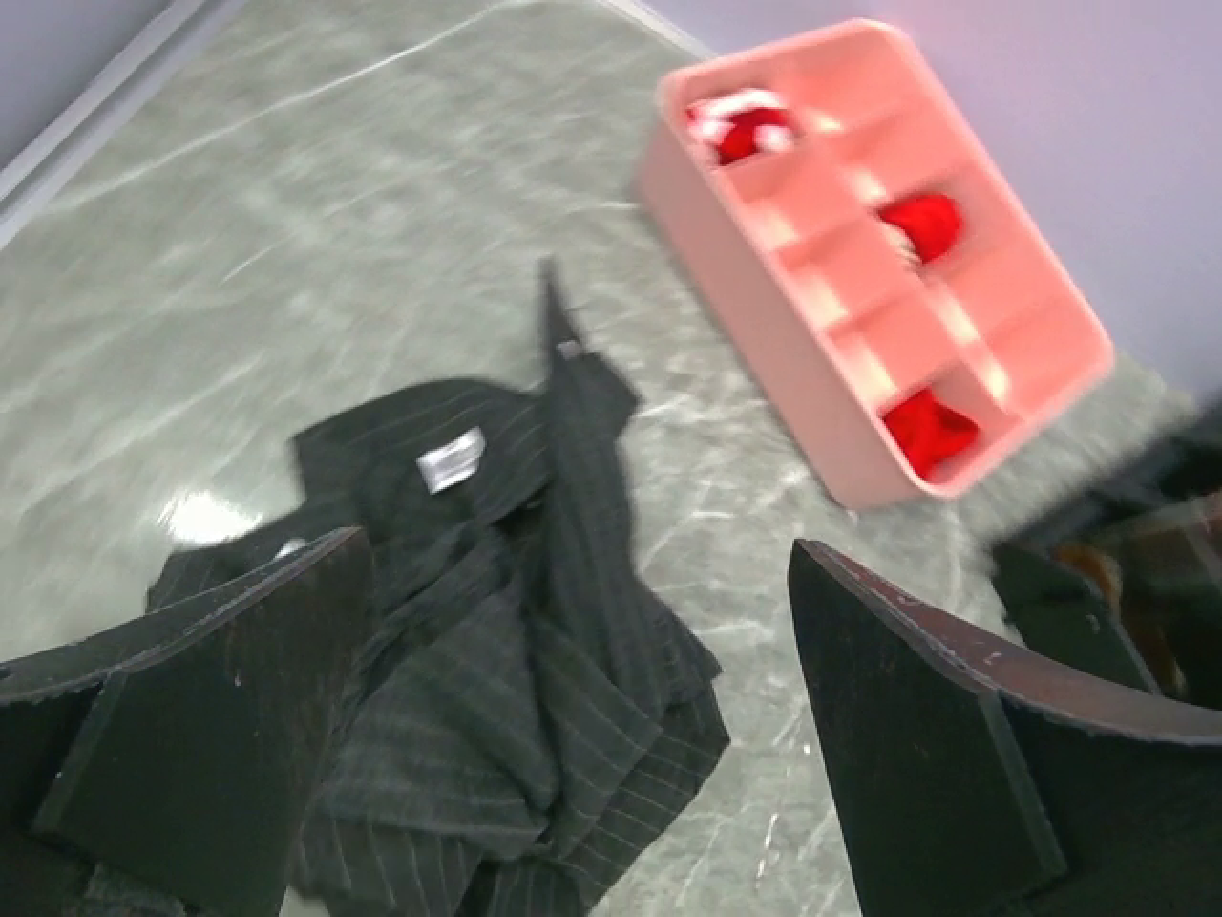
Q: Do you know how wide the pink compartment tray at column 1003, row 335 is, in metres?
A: Close to 0.309 metres.
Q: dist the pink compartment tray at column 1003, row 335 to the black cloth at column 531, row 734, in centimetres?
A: I'd say 49.2 centimetres.
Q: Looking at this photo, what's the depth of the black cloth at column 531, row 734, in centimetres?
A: 29.4 centimetres or so.
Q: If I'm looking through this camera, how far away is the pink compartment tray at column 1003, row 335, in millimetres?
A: Close to 583 millimetres.
